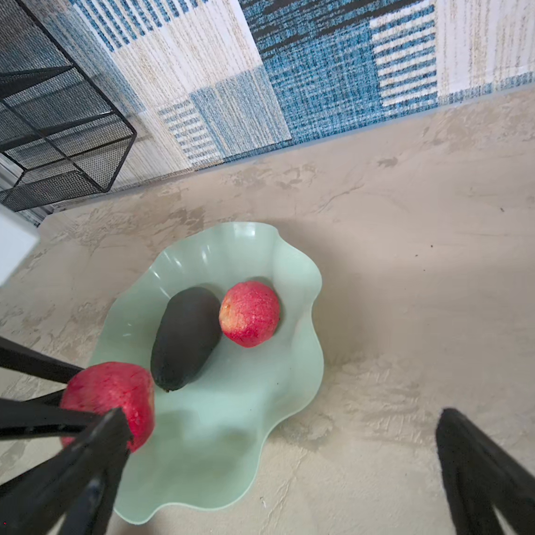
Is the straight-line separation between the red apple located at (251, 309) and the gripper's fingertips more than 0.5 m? No
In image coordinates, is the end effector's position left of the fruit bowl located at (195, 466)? No
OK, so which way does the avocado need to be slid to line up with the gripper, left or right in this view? Right
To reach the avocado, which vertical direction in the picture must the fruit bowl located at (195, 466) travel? Up
